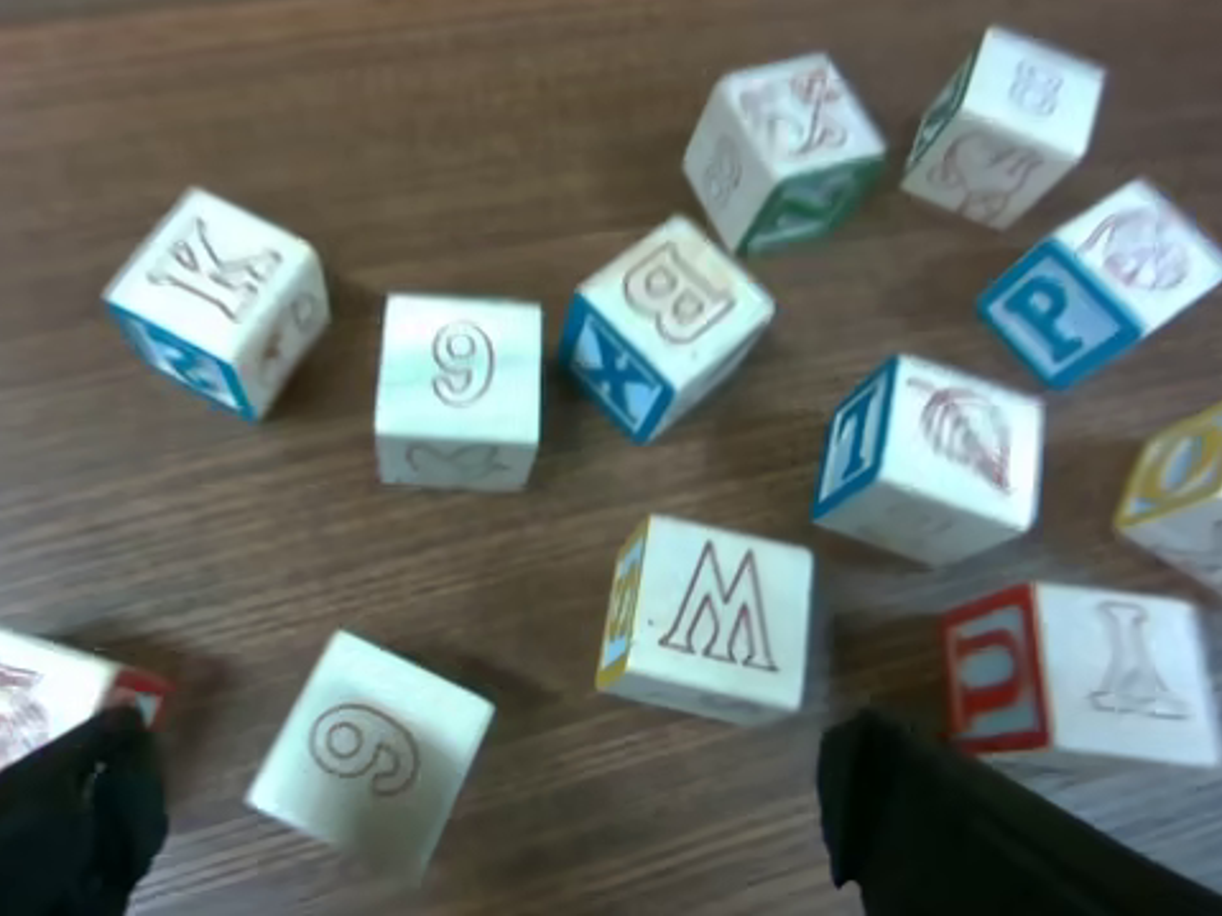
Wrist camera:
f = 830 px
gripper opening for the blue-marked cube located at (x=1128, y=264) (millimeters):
29
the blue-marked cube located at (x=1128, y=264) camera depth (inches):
7.0
